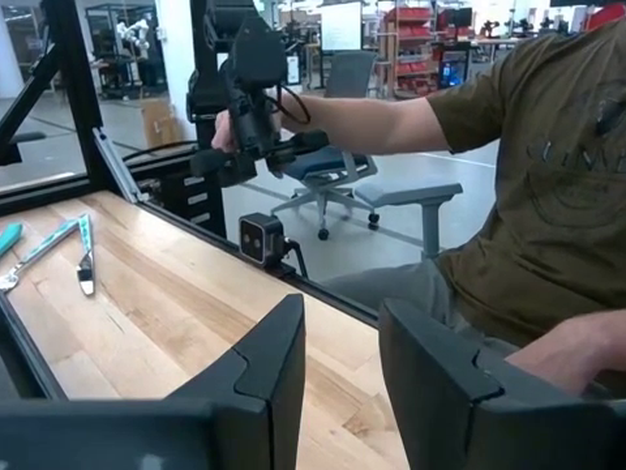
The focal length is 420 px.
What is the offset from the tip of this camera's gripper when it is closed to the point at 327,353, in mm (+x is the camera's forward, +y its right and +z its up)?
(222, 4, -73)

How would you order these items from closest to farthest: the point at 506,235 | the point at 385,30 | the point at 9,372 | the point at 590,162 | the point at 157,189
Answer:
the point at 9,372 → the point at 590,162 → the point at 506,235 → the point at 157,189 → the point at 385,30

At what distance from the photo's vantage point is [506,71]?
506 mm

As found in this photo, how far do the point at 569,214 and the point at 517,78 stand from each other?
0.554ft

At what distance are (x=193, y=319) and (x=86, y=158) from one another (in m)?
0.442

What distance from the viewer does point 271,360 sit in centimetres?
7.0

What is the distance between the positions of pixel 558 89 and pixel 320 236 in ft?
5.349

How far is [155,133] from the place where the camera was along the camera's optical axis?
3.069 meters

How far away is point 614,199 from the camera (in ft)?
1.394

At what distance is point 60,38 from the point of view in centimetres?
60.9

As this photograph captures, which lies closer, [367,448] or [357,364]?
[367,448]

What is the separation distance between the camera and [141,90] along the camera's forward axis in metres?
4.069

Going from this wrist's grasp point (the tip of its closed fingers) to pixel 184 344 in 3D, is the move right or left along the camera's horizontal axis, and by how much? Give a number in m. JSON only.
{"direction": "left", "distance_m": 0.114}

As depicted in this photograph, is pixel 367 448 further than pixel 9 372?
No

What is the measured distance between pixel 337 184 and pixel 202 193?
136.1cm

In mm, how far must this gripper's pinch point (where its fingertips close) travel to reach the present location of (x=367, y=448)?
187

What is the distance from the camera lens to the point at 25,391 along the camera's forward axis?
0.975ft

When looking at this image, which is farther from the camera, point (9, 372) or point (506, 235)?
point (506, 235)

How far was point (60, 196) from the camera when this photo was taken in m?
0.651

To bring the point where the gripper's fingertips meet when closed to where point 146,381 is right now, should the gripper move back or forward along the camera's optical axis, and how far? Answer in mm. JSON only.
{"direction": "forward", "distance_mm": 198}

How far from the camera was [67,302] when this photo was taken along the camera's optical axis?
403 mm

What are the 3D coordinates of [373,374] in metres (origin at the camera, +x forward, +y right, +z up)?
(0.312, 0.045, -0.103)

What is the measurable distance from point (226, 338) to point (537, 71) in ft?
1.483

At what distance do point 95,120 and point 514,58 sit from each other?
611mm

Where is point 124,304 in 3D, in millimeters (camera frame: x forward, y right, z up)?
(397, -180, -67)

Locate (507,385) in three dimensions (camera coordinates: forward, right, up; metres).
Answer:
(0.063, 0.029, -0.022)

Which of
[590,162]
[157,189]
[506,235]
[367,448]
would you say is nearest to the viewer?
[367,448]
